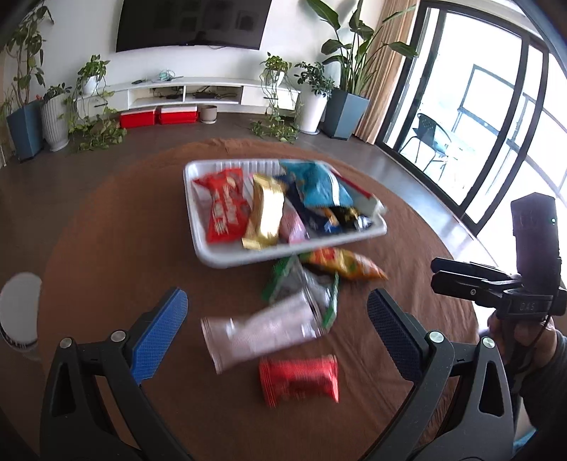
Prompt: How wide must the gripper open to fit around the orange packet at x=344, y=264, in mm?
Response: 33 millimeters.

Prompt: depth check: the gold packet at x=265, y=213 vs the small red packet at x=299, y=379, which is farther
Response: The gold packet.

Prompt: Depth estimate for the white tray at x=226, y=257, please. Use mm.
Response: 216 millimeters.

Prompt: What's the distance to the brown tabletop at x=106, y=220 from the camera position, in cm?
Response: 24.0 centimeters.

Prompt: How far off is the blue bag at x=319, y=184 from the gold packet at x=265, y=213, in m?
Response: 0.087 meters.

